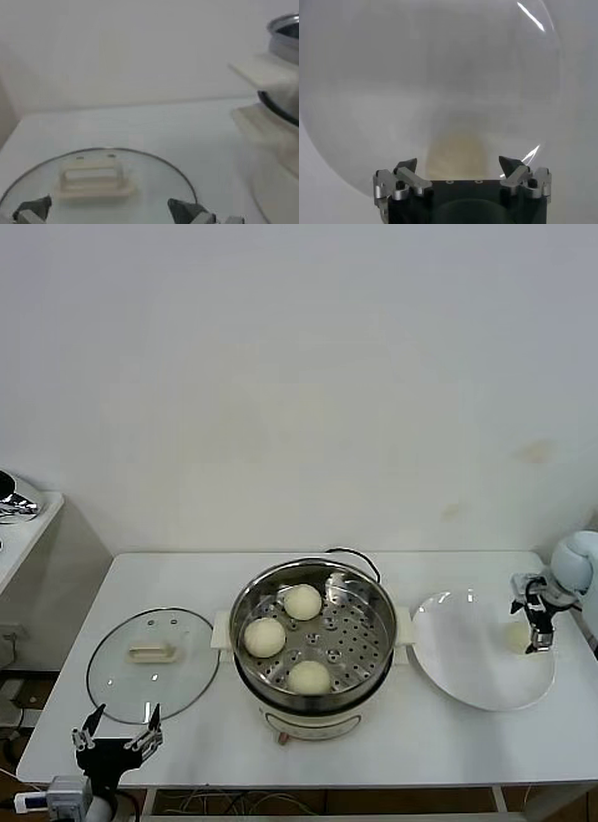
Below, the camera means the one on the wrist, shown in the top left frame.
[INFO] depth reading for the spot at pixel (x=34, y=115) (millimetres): 690
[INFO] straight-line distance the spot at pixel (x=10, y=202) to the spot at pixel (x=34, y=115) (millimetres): 312
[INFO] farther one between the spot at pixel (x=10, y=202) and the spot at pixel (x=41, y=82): spot at pixel (x=41, y=82)
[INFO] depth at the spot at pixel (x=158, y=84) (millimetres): 711
